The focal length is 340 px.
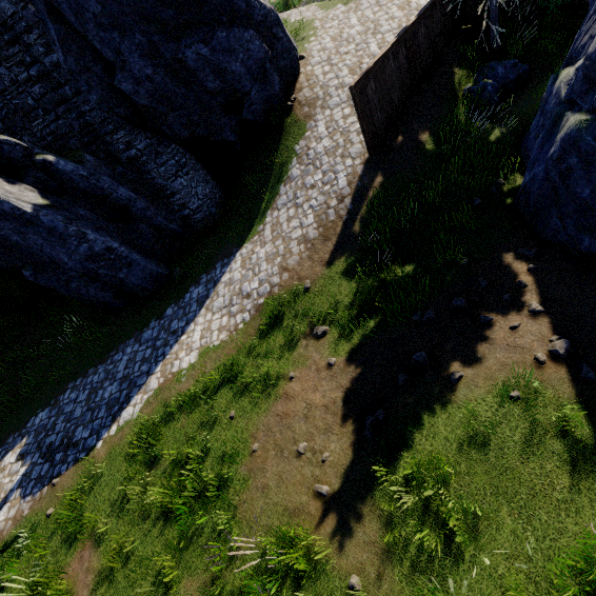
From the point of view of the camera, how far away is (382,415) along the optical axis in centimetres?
614

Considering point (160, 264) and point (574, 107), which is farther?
point (160, 264)

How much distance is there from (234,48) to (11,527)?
1441 centimetres

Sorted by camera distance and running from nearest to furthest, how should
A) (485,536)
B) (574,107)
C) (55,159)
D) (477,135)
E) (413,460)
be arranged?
(485,536)
(413,460)
(574,107)
(477,135)
(55,159)

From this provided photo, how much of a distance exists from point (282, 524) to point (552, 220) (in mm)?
7914

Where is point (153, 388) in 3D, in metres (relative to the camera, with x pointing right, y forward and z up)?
(-4.02, 9.49, -2.53)

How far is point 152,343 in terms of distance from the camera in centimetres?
1081

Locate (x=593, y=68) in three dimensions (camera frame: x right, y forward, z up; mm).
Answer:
(5155, 5808, 3982)

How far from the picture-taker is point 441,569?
4.42 meters

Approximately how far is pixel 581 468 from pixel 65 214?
1368cm

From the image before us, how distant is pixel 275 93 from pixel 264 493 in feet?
40.2

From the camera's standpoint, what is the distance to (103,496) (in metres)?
7.89

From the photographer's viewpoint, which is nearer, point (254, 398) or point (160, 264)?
point (254, 398)

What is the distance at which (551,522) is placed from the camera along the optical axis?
4.24 metres

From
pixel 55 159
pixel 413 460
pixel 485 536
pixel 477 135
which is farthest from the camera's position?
pixel 55 159

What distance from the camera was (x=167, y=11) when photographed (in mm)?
9464

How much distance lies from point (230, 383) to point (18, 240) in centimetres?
788

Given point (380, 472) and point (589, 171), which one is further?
point (589, 171)

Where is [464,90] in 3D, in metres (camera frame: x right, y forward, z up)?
(5.16, 10.41, 6.40)

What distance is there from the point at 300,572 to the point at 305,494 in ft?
3.69

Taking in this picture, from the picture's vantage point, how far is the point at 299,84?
12.9 m

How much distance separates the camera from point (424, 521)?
4.83 m

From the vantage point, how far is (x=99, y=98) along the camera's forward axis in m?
10.7
